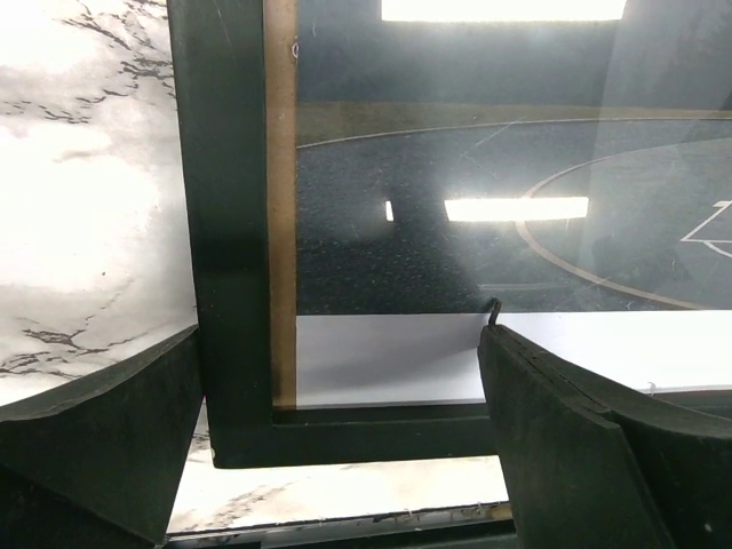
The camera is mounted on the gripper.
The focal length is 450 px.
[request] What's farther from the viewpoint: the point at (211, 372) or the point at (254, 77)?
[reply] The point at (211, 372).
[request] How far is the point at (112, 518) from the point at (157, 86), in centimeters?
[reply] 10.3 cm.
[request] How far back from the lens is the point at (289, 173), in centimeters?
[reply] 12.7 cm.
[request] Estimate how far from the lens the point at (44, 524) is. In centimeters, please.
[reply] 6.9 cm.
